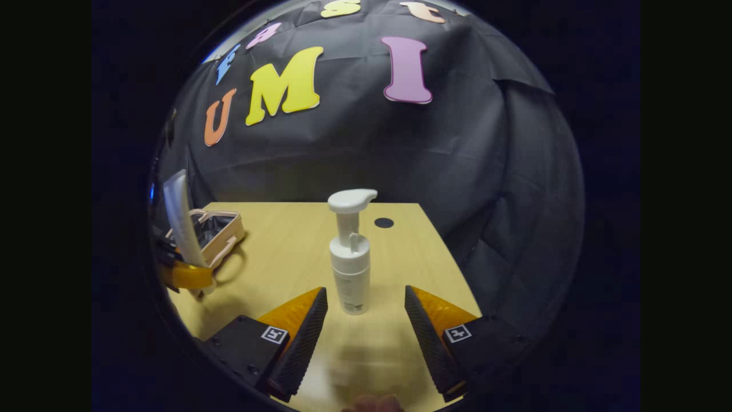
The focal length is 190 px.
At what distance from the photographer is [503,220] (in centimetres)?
65.0

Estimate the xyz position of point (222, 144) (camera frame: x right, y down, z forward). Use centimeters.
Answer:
(-62.1, -39.1, 57.5)

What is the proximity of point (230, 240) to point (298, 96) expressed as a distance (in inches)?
22.74

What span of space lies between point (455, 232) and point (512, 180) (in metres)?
0.377

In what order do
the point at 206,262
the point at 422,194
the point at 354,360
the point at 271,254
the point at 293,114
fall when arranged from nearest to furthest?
1. the point at 354,360
2. the point at 206,262
3. the point at 271,254
4. the point at 293,114
5. the point at 422,194

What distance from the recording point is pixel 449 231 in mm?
785

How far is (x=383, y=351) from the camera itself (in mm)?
210

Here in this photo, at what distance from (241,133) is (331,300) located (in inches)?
30.68

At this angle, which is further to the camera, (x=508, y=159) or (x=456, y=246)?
(x=456, y=246)

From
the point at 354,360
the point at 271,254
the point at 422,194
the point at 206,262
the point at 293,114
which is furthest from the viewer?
the point at 422,194

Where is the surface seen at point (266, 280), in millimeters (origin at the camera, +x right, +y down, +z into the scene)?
(-204, 134, 337)

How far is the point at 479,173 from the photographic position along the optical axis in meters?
0.627

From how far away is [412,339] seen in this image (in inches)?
8.91

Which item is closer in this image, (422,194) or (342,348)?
(342,348)

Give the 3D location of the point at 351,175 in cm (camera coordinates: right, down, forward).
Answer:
(-4.3, -19.5, 66.4)

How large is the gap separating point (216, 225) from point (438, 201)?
2.681 ft

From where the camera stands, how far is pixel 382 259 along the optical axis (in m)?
0.408

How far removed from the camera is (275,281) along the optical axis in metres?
0.337

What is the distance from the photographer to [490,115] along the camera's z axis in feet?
1.593

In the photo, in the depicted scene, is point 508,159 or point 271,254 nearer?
point 271,254

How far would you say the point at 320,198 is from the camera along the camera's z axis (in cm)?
72.2

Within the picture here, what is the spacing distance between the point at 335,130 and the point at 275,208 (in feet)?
1.292

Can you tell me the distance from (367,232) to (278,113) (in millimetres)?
583
